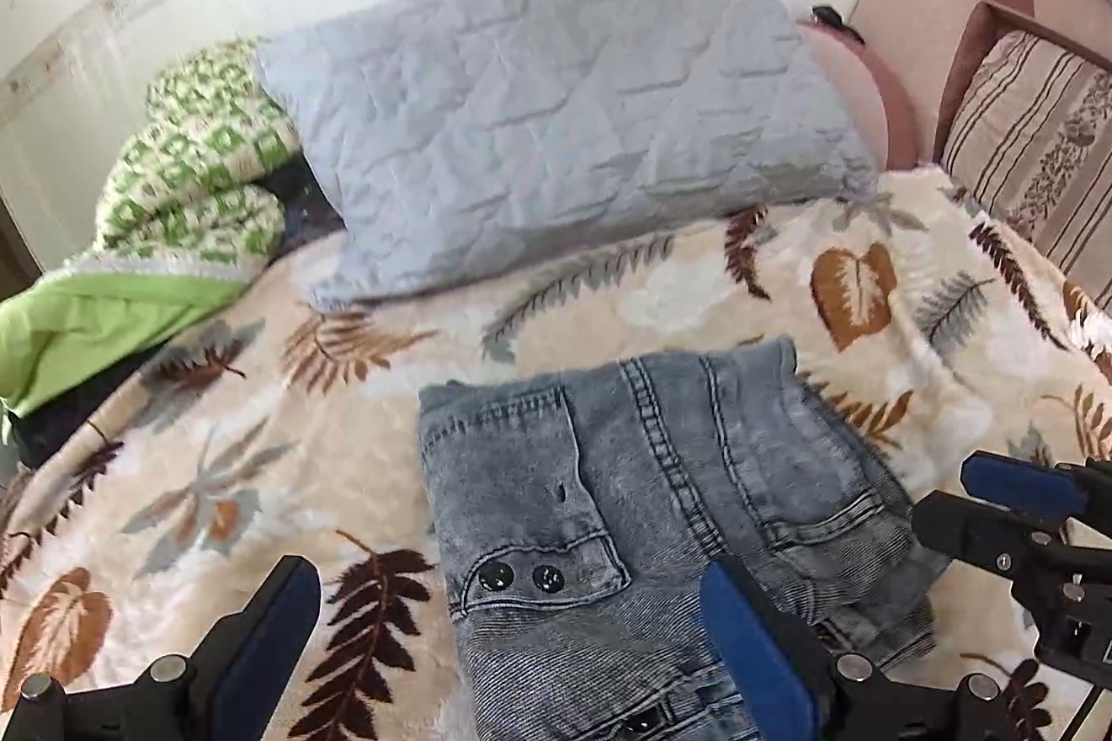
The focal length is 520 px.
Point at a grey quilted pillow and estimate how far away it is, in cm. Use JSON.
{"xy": [482, 127], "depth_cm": 44.2}
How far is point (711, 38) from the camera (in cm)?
42.7
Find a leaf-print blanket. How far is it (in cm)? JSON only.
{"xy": [267, 439], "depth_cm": 37.7}
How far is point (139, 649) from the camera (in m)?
0.256
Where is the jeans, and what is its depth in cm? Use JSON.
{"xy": [585, 500], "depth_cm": 25.1}
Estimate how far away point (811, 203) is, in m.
0.491
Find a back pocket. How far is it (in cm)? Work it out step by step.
Pixel: (524, 538)
Edges: (432, 513), (583, 483)
Span in the image = sqrt((583 - 432)^2 + (513 - 483)^2) = 154 px
True span: about 7.6 cm
Depth = focal length * true span / span in the image = 520 * 7.6 / 154 = 25.7 cm
